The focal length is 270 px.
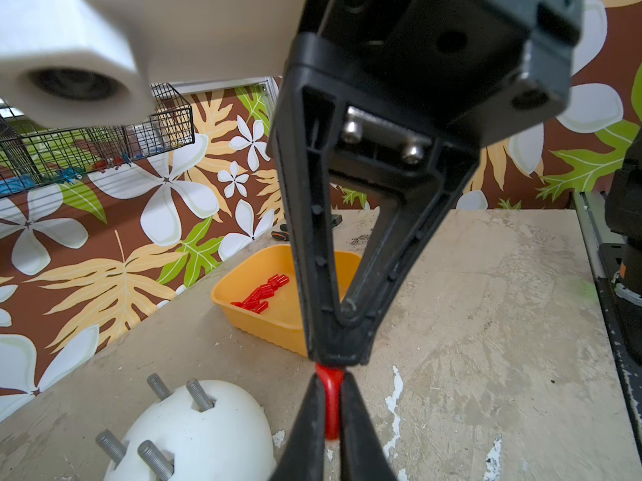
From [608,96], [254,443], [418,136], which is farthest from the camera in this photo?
[608,96]

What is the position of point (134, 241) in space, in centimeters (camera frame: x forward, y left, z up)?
(58.7, 38.9, -0.2)

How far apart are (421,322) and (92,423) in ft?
1.48

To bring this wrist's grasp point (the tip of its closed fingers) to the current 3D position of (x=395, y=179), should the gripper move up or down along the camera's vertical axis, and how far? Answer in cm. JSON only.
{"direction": "up", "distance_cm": 6.8}

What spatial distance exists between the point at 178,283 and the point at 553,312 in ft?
2.34

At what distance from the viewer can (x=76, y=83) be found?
7.3 cm

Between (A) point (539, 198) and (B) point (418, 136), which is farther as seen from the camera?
(A) point (539, 198)

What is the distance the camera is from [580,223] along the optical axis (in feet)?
1.45

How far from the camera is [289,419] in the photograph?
73 mm

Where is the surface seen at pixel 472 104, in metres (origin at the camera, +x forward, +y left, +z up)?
(0.070, -0.041, 0.034)

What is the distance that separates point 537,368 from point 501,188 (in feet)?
1.47

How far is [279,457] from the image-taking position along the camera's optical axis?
6.2cm

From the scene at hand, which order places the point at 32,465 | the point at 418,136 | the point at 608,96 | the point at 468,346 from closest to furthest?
the point at 418,136
the point at 468,346
the point at 32,465
the point at 608,96

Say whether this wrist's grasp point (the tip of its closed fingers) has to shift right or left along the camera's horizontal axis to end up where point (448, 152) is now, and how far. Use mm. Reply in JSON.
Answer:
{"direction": "right", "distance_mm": 35}

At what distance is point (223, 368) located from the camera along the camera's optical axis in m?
0.39

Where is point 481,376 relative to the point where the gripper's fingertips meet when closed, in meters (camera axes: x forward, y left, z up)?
(0.181, -0.165, -0.085)

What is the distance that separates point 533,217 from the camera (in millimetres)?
494

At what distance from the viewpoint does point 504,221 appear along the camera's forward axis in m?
0.51

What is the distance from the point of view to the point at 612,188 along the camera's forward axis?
0.26 m

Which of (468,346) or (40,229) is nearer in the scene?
(468,346)

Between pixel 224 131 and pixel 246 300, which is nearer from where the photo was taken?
pixel 246 300

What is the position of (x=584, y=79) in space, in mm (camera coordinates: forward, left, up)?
(438, -456, 261)

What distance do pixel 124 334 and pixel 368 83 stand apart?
64.7cm

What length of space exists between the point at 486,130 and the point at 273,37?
0.07 m

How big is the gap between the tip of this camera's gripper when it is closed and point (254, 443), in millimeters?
156

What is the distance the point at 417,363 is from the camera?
0.31m

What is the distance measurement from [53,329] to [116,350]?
0.11 m
